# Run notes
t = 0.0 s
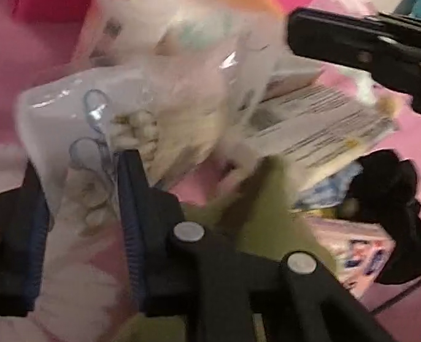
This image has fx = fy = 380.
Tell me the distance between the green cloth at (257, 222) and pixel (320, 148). Around 8.4cm
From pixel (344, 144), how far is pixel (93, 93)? Around 15.5cm
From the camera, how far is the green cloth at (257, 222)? Around 14.1cm
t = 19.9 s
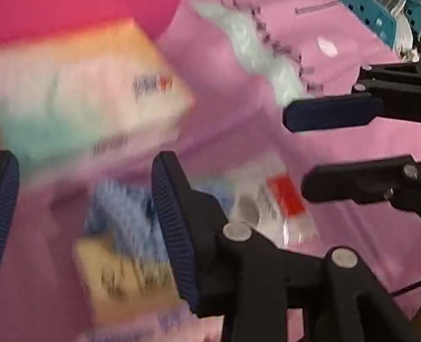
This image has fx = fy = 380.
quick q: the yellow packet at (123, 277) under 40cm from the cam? Yes
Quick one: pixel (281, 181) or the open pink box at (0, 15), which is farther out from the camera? Pixel (281, 181)
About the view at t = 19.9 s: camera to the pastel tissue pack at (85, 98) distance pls Around 20.3cm
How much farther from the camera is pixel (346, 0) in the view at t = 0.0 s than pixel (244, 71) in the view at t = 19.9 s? 17.7cm
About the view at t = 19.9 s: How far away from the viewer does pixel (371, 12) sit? Around 82.2cm
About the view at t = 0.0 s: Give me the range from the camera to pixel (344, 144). Around 21.0cm
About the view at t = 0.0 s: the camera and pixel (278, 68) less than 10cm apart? No
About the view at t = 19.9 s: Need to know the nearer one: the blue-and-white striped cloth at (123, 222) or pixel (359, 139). The blue-and-white striped cloth at (123, 222)
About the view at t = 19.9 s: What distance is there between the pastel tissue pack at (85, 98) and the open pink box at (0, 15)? Around 7.1cm
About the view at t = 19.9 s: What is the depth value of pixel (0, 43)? Around 19.5cm
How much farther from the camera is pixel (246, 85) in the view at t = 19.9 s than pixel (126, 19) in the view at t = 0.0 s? 17.5cm
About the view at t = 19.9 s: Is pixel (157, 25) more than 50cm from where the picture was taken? No
